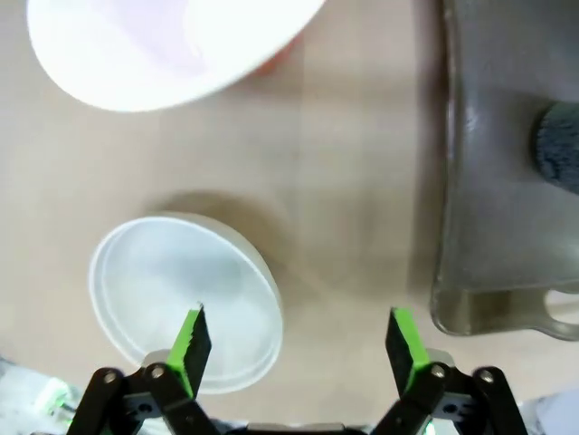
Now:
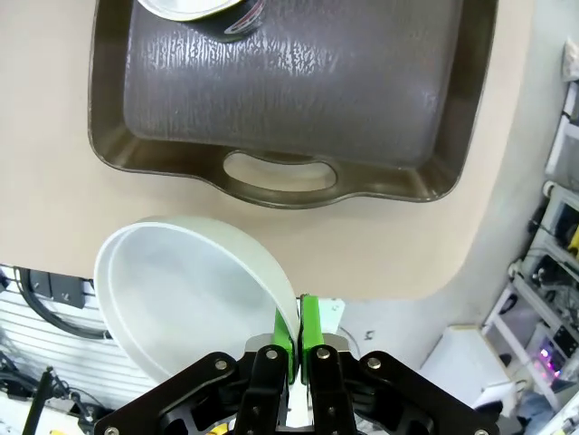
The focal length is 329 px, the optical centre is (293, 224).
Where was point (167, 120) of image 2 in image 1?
[495, 270]
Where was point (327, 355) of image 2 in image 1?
on the gripper
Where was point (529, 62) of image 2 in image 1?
out of view
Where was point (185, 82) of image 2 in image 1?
[518, 227]
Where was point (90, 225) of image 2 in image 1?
[374, 380]
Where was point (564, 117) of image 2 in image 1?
out of view
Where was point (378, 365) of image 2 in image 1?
on the gripper
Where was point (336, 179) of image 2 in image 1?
out of view
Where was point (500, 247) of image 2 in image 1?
out of view
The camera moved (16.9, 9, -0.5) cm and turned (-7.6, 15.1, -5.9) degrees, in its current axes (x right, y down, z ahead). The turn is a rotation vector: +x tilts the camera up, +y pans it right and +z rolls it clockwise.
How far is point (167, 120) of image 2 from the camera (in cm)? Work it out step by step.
In image 1: (495, 270)
Lens distortion: too large to triangulate
Depth by eye ≈ 22.2 cm
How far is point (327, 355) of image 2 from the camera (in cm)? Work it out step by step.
In image 1: it moves with the camera, so can't triangulate
Depth by eye ≈ 9.9 cm
